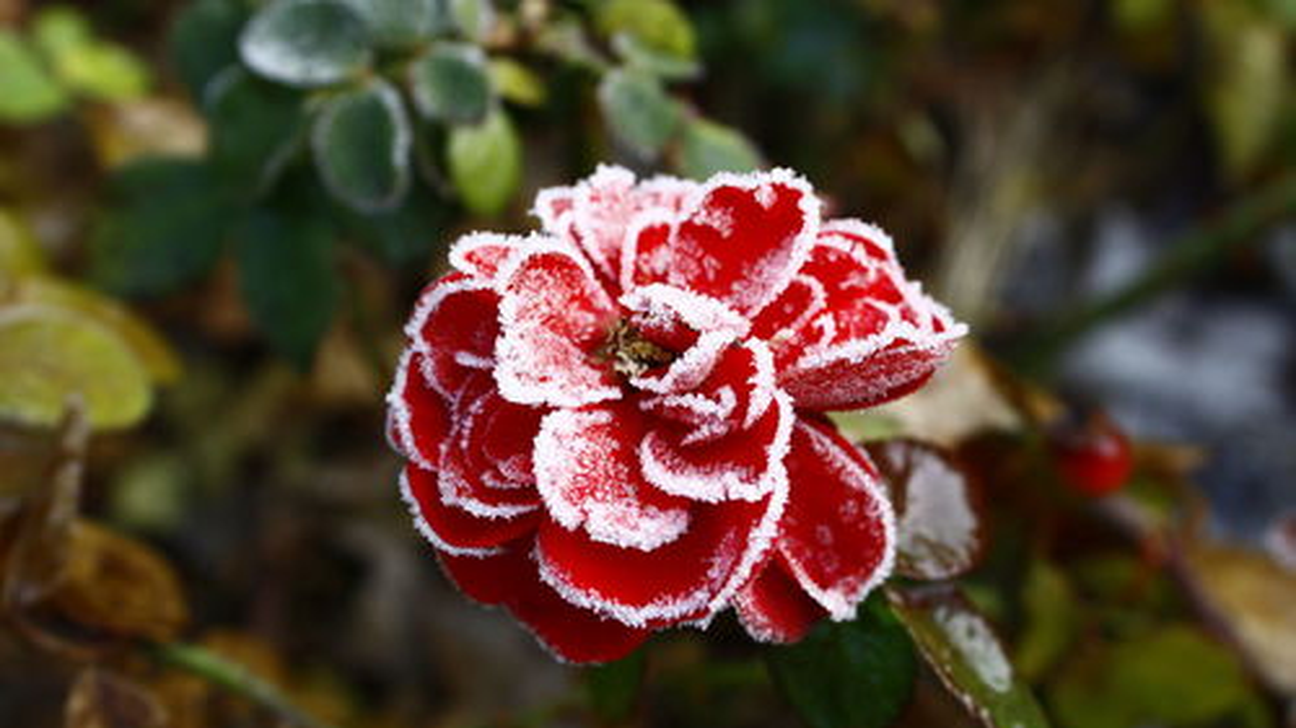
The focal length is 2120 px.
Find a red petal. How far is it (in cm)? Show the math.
Pixel: (662, 568)
Edge pixels: (548, 584), (768, 545)
Apparent span = sqrt((768 - 548)^2 + (584 - 545)^2) = 223 px
Real span: about 2.2 cm
Depth = focal length * real span / apparent span = 2120 * 2.2 / 223 = 20.9 cm
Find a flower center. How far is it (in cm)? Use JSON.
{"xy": [633, 351], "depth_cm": 22.0}
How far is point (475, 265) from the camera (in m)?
0.22
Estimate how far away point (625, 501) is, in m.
0.21
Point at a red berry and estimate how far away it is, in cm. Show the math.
Pixel: (1092, 454)
Edge pixels: (1061, 423), (1123, 483)
Apparent span = sqrt((1123 - 1061)^2 + (483 - 423)^2) = 86 px
Real span: about 1.2 cm
Depth = focal length * real span / apparent span = 2120 * 1.2 / 86 = 29.6 cm
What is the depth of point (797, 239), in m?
0.22
